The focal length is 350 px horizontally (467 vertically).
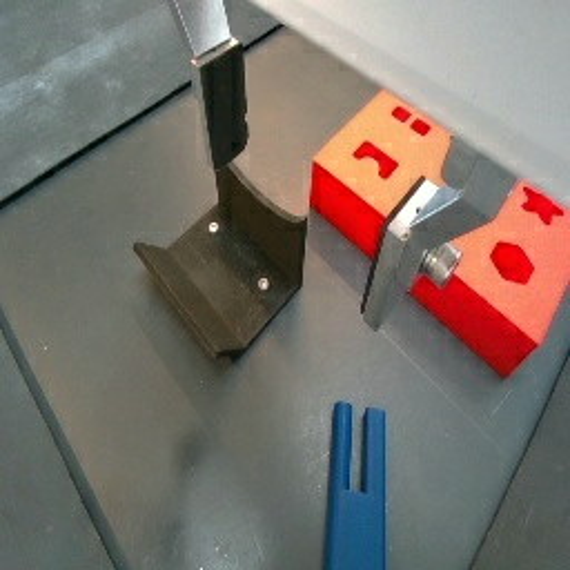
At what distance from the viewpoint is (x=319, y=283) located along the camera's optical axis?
345mm

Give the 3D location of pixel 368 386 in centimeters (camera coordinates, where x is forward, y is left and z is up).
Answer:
(30.0, -7.8, -6.6)

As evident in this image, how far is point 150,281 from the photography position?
0.345m

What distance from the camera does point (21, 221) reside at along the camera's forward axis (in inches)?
14.88

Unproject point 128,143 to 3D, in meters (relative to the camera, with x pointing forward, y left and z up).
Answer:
(0.433, 0.189, 0.133)

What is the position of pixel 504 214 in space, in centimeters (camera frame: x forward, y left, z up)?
(31.9, -20.9, 4.9)

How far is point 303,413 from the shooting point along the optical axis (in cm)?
29.0

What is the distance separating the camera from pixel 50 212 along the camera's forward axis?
38.4cm

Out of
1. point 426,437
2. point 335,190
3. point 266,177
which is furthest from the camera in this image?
point 266,177

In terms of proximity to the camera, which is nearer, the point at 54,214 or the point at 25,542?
the point at 25,542

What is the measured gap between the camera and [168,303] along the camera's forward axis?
1.098 ft

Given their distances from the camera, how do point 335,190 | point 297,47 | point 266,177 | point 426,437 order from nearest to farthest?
point 426,437
point 335,190
point 266,177
point 297,47

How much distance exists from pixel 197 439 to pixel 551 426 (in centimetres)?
28.1

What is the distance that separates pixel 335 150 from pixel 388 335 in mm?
149

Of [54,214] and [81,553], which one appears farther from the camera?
[54,214]

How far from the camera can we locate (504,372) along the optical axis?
29.9cm

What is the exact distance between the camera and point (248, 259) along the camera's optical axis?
349 mm

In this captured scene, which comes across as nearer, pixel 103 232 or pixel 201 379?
pixel 201 379

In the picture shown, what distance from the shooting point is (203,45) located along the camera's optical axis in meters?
0.131

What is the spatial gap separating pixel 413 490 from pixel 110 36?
502mm

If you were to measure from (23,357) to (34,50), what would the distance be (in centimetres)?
27.1

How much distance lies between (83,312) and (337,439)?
0.819ft

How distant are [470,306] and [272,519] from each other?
20.7cm
